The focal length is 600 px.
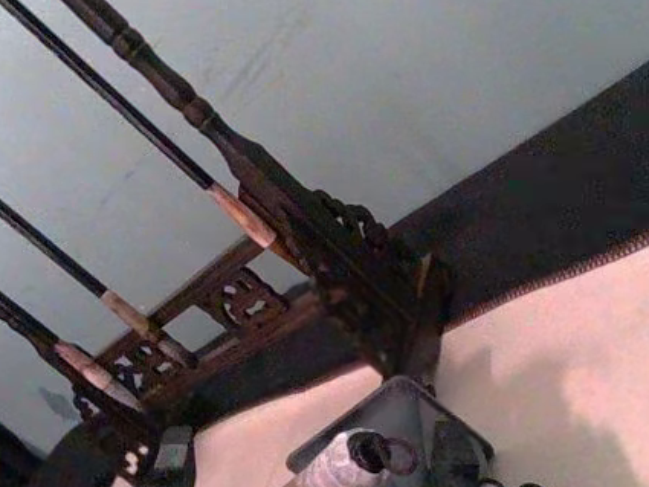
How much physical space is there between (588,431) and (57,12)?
0.447m

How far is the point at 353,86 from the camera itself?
41.8 centimetres

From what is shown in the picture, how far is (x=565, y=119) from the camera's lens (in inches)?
14.70

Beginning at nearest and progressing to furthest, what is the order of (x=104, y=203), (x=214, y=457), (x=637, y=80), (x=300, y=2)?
(x=637, y=80), (x=300, y=2), (x=214, y=457), (x=104, y=203)

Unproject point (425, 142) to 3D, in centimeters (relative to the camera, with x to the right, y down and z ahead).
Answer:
(7.0, -7.1, 43.0)

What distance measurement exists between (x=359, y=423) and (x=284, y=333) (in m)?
0.127

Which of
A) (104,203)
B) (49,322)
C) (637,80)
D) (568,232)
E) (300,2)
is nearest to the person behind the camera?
(568,232)

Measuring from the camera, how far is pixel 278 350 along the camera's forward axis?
456mm

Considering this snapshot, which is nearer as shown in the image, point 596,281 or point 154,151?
point 596,281

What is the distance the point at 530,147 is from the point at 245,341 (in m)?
0.213

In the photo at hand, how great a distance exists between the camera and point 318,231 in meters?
0.279

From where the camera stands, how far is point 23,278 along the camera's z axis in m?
0.692

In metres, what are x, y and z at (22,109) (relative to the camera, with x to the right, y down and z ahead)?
(-0.269, -0.120, 0.517)

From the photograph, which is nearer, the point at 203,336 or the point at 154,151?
the point at 154,151

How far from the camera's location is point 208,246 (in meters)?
0.562

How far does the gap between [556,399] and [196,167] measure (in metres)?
0.175

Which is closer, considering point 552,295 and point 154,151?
point 552,295

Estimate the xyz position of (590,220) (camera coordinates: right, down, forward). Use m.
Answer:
(0.124, -0.011, 0.289)

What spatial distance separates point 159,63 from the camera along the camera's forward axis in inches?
10.00

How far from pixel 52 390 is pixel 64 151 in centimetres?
46.6

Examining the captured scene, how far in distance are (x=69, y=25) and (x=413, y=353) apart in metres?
0.362

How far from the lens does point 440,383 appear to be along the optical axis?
284 millimetres

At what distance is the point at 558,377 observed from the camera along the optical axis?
0.230 m
